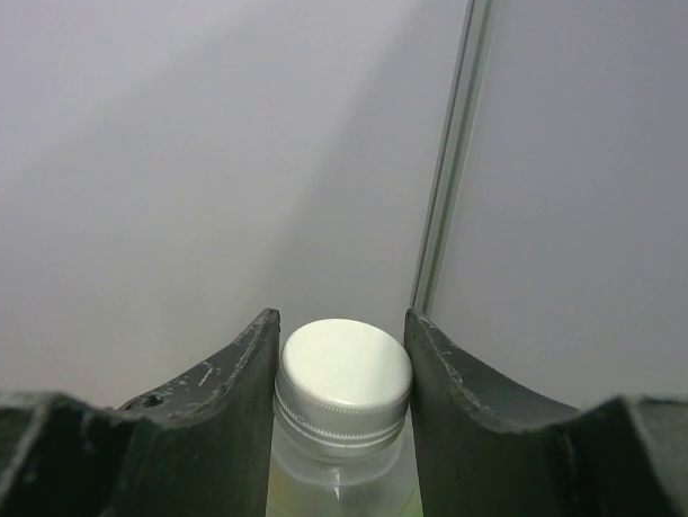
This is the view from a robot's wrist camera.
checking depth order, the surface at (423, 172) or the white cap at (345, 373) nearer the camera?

the white cap at (345, 373)

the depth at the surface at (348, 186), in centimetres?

roughly 63.6 cm

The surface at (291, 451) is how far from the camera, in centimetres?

roughly 12.5 cm

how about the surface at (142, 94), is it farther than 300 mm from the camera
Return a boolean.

true

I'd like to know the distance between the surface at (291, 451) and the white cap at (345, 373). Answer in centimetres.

roughly 3.1 cm

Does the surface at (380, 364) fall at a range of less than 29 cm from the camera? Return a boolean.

true

